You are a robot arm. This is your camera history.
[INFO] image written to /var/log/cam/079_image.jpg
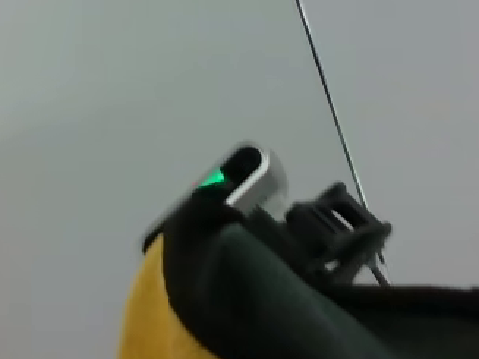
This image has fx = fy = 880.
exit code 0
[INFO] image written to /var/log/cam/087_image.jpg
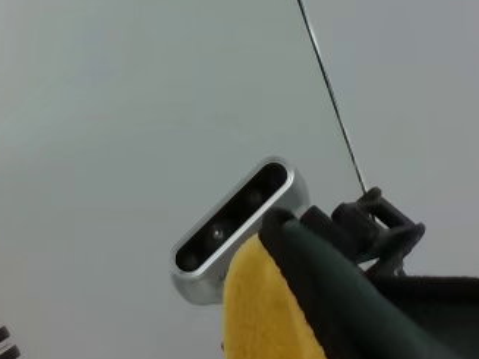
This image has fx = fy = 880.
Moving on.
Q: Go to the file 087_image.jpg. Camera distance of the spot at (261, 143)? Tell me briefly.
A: About 86.7 cm.
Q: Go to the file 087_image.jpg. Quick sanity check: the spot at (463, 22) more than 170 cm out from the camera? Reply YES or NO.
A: NO.
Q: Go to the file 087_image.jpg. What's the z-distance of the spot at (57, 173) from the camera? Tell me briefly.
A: About 87.9 cm.
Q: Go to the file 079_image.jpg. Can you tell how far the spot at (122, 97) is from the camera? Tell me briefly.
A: Estimated at 86.5 cm.
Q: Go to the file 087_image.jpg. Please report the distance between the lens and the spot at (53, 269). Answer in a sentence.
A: The spot at (53, 269) sits about 85.2 cm away.
